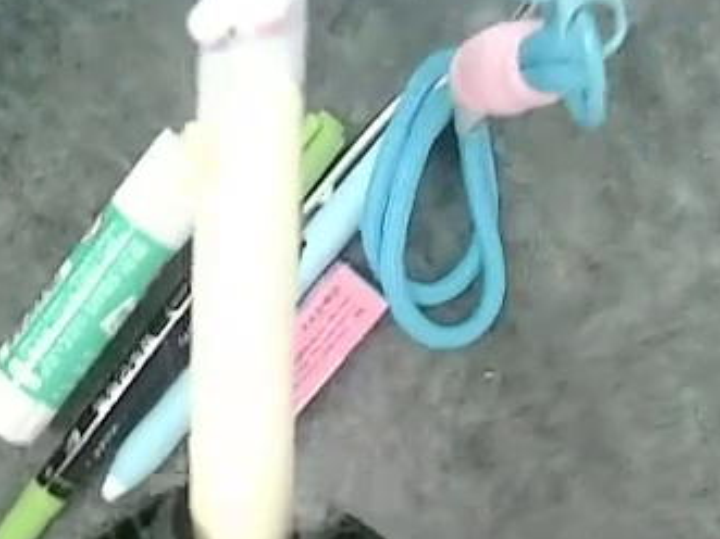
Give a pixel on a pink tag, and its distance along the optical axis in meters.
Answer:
(333, 337), 0.251 meters

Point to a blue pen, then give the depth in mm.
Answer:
(164,431), 247 mm

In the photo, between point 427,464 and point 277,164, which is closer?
point 277,164

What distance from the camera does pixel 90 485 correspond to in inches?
9.82

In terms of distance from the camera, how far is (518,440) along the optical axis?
265mm

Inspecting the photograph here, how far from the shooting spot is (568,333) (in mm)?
264

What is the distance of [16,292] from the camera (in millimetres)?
244

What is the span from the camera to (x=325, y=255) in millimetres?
249

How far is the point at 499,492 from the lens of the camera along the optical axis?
0.265 metres

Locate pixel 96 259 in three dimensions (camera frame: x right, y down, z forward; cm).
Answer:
(-6.1, -0.2, 22.8)

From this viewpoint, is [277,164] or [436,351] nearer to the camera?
[277,164]

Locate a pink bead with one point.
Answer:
(490, 66)

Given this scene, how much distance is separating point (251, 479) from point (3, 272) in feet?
0.462

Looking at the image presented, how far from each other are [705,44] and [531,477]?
121 mm

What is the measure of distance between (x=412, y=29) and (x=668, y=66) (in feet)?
0.221

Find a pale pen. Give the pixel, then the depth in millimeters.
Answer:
[249,264], 125 millimeters

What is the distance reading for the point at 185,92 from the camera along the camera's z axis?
246mm

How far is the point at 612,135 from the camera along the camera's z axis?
262 mm

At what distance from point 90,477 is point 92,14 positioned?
116 mm

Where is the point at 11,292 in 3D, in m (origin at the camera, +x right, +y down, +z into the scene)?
(-0.088, 0.006, 0.244)
